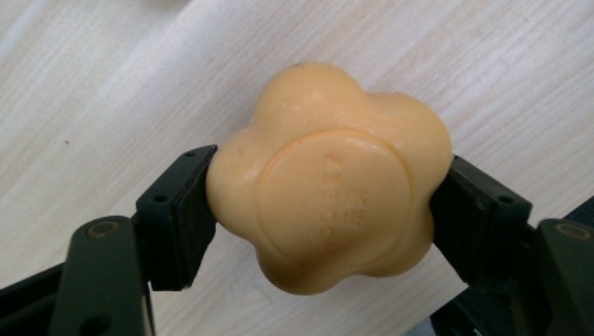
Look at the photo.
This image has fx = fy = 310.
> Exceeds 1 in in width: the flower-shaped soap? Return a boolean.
true
